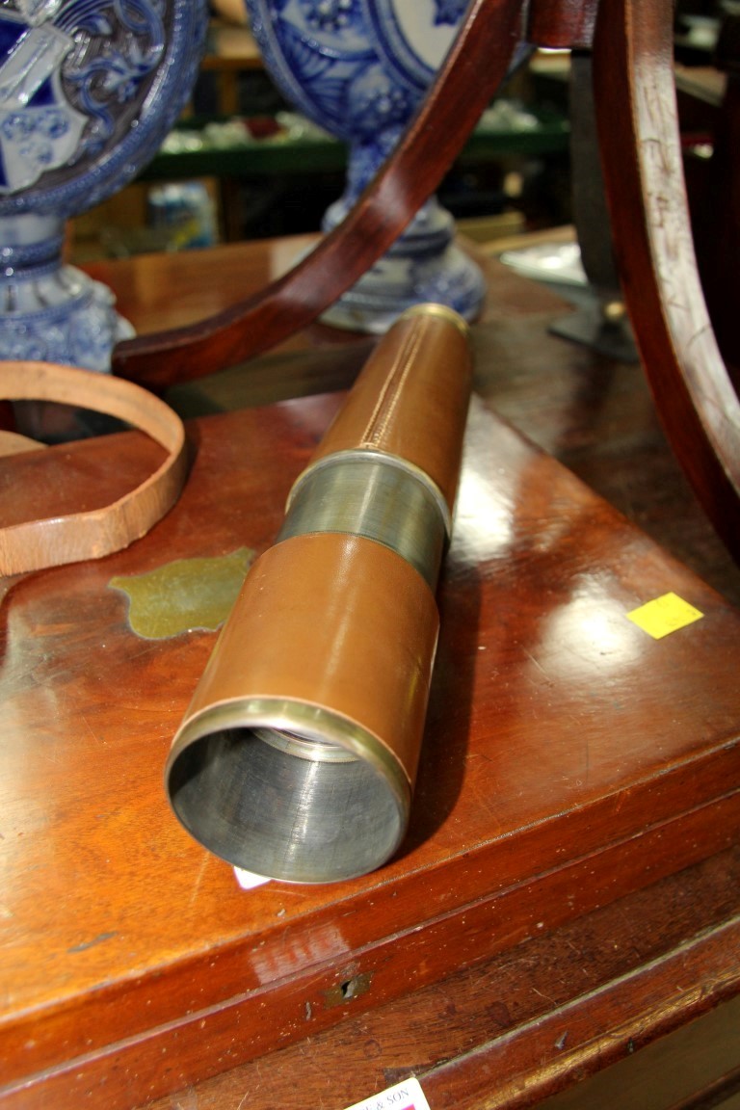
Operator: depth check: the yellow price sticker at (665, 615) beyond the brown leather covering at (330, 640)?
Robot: yep
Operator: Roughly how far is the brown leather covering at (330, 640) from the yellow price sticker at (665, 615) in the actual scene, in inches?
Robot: approx. 7 inches
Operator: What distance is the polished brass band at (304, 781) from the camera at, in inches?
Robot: approx. 19 inches
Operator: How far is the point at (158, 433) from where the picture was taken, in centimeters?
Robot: approx. 66 centimeters
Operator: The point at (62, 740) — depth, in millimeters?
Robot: approx. 493 millimeters
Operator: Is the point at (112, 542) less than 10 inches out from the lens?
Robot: nope
